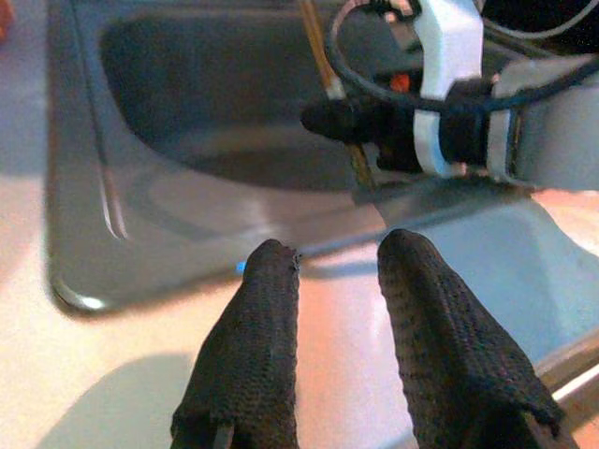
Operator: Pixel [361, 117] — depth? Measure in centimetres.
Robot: 20.0 centimetres from the camera.
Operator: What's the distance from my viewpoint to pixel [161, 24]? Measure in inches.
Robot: Depth: 14.7 inches.
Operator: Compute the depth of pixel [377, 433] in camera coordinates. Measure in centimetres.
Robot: Somewhere near 9.9 centimetres.
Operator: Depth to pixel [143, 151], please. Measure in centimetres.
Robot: Around 17.6 centimetres.
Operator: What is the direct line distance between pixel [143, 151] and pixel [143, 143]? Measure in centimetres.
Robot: It's about 0.8 centimetres.
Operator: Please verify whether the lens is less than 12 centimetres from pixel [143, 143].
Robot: No
